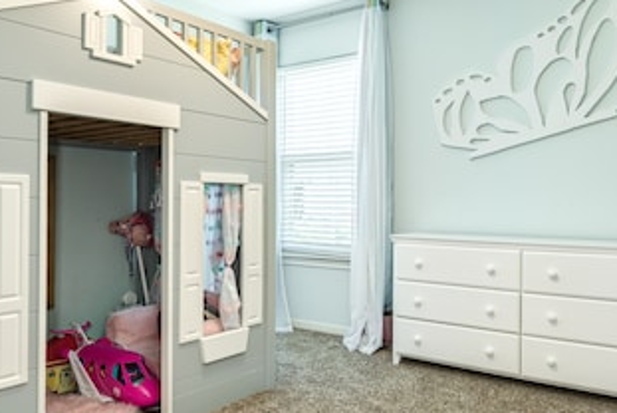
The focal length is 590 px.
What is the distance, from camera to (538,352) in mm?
3300

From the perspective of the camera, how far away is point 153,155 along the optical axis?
3.78m

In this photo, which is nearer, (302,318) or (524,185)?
(524,185)

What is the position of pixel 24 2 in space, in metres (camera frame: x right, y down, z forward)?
(-1.02, -0.73, 2.06)

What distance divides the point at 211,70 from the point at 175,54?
0.22 meters

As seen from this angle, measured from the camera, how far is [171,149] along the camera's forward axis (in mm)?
2677

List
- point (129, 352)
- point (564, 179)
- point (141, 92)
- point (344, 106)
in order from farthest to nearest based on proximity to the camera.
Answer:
point (344, 106) > point (564, 179) > point (129, 352) > point (141, 92)

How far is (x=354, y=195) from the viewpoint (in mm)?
4357

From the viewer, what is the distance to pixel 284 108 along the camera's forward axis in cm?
484

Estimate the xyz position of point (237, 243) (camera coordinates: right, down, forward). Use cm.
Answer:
(-38, 19, 306)

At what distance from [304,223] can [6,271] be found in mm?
2943

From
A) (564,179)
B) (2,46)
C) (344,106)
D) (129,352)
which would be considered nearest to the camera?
(2,46)

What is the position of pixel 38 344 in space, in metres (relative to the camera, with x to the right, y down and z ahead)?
(-1.00, 0.51, 2.13)

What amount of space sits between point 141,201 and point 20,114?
1807mm

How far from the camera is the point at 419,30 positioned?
4.19 m

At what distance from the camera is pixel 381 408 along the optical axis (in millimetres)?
3007

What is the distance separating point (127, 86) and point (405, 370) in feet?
7.71

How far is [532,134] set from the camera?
3.73 metres

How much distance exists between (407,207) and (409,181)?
7.2 inches

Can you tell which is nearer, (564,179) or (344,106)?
(564,179)

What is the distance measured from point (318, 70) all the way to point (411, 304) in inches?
78.6

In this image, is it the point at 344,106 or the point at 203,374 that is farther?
the point at 344,106

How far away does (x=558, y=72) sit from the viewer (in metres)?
3.64
